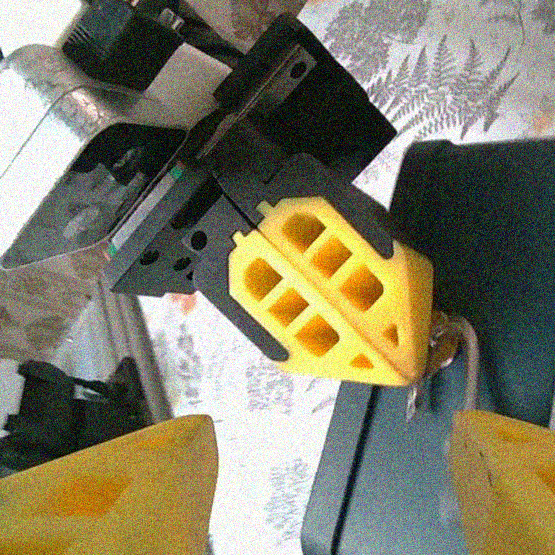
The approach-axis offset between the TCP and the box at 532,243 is 8.1 cm.
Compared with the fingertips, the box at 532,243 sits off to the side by 6.7 cm to the right.
